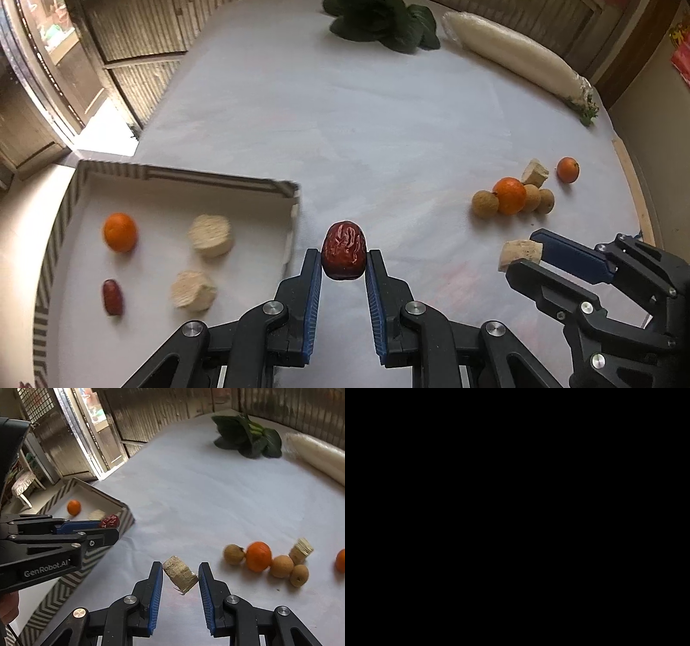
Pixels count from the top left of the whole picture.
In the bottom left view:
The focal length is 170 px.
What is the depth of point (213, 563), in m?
0.20
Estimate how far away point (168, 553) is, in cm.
21.7
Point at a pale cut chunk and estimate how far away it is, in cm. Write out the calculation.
Location: (180, 574)
Edges: (166, 560), (192, 587)
Size in pixels = √((192 − 166)² + (587 − 560)²) = 37 px
Physical size ≈ 2.7 cm
Depth = focal length × physical size ÷ size in pixels = 170 × 2.7 ÷ 37 = 12.4 cm
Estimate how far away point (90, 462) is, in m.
1.70
